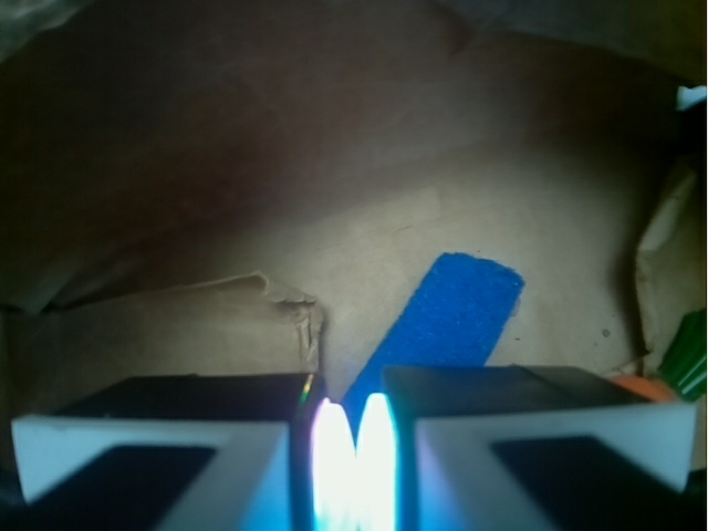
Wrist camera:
Measured from the camera, pixel x=156, y=314 is 12.2cm away.
Between pixel x=381, y=43 and pixel x=245, y=200, the greater distance from the camera belongs to pixel x=245, y=200.
Given pixel x=438, y=181 and pixel x=51, y=230, the farther one from the lens is pixel x=438, y=181.
By my estimate, pixel x=86, y=237 is 10.6cm from the camera.
Pixel x=201, y=332 is at a depth of 11.9cm.
